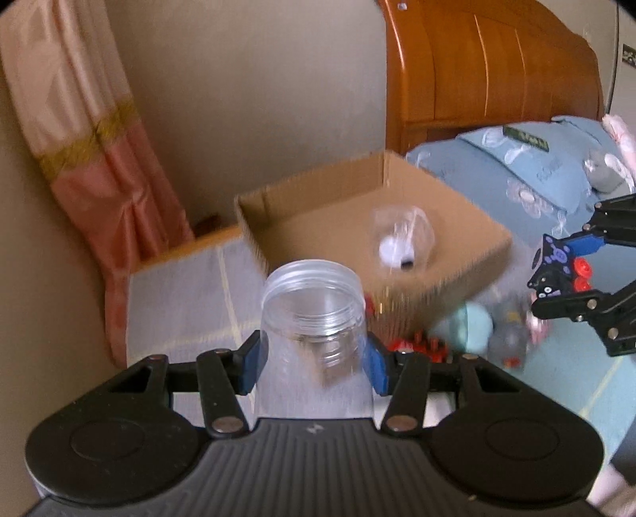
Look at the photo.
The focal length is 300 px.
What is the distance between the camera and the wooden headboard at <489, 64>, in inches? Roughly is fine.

28 inches

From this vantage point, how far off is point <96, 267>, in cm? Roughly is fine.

57 centimetres

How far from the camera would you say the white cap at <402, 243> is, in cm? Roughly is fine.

32 centimetres

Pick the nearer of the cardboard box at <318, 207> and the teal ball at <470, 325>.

the teal ball

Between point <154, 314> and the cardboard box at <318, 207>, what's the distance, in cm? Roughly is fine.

28 centimetres

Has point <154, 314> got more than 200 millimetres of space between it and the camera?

yep

